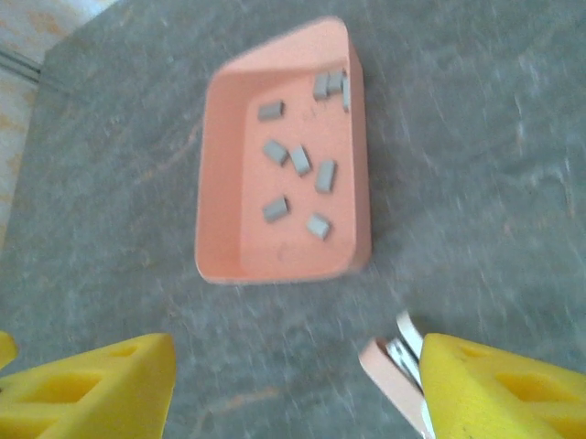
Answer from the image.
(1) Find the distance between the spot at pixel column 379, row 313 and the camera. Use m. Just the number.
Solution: 0.232
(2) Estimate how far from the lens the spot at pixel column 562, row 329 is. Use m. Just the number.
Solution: 0.179
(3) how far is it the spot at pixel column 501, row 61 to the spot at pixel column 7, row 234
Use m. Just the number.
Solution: 0.727
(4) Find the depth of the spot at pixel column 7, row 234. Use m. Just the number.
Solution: 0.593
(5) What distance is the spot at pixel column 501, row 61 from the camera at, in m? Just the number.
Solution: 0.222
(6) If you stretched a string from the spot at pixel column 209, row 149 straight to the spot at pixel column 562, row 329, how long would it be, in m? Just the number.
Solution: 0.261
